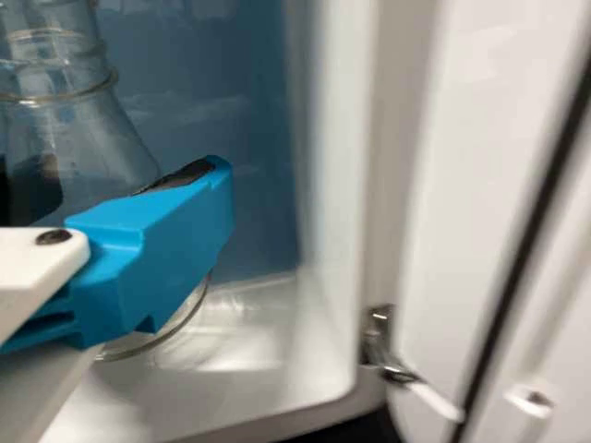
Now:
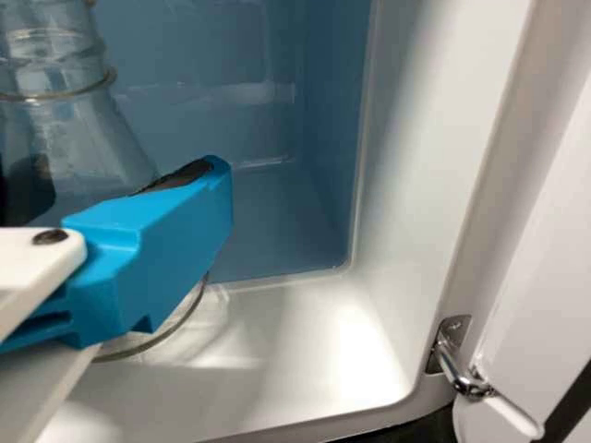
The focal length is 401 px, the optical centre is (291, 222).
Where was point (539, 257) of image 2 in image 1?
[432, 247]
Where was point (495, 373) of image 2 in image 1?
[414, 360]
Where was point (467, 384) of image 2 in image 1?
[394, 372]
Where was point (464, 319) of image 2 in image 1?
[391, 309]
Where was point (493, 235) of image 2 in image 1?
[395, 229]
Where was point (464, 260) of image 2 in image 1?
[375, 254]
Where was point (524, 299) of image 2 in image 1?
[427, 287]
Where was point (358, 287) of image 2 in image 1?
[309, 286]
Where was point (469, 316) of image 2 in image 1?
[391, 307]
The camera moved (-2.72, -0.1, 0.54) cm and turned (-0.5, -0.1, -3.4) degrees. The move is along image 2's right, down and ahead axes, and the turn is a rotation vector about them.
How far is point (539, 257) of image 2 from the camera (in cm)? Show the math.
In image 1: (432, 247)
Lens distortion: small
Corrected for the turn = (432, 247) rotated by (0.5, 0.1, 3.4) degrees = (431, 252)
Disparity in x = 431 − 539 = -108 px
Pixels from centre = 431 − 291 = 140 px
Depth = (focal length × move right − pixels from centre × move ahead) / disparity = (401 × (-2.72) − 140 × 0.54) / (-108) = (-1090.72 − 75.6) / (-108) = -1166.32 / (-108) = 10.8 cm
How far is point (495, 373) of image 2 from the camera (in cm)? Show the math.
In image 1: (414, 360)
Lens distortion: small
Corrected for the turn = (414, 360) rotated by (0.5, 0.1, 3.4) degrees = (406, 363)
Disparity in x = 406 − 495 = -89 px
Pixels from centre = 406 − 291 = 115 px
Depth = (focal length × move right − pixels from centre × move ahead) / disparity = (401 × (-2.72) − 115 × 0.54) / (-89) = (-1090.72 − 62.1) / (-89) = -1152.82 / (-89) = 13.0 cm
